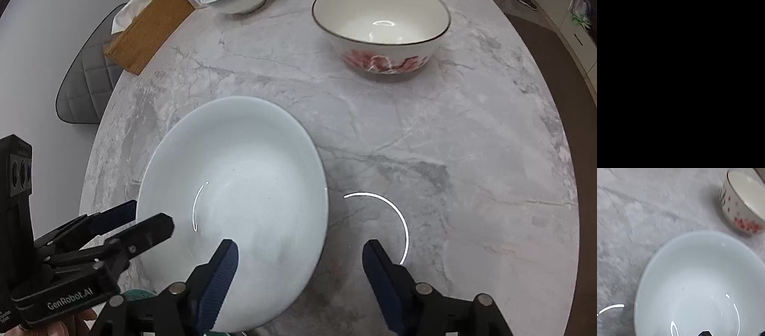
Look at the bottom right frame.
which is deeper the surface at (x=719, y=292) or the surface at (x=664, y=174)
the surface at (x=664, y=174)
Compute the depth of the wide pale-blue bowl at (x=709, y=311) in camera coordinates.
7.2 in
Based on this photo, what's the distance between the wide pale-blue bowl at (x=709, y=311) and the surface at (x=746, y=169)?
17.3 in
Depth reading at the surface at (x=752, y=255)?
6.9 in
